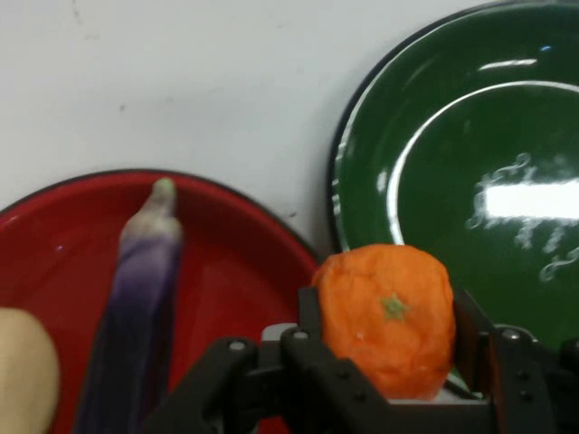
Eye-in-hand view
what's the real distance the purple eggplant at column 140, row 312 to the surface at column 313, row 180
No need to be exact. Tell me briefly. About 12 centimeters.
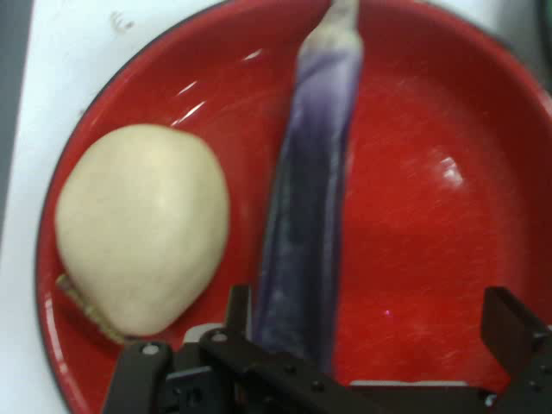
what's the real distance the surface at column 372, row 202 to the red plate at column 415, row 216
No need to be exact. Tell me briefly. About 2 centimeters.
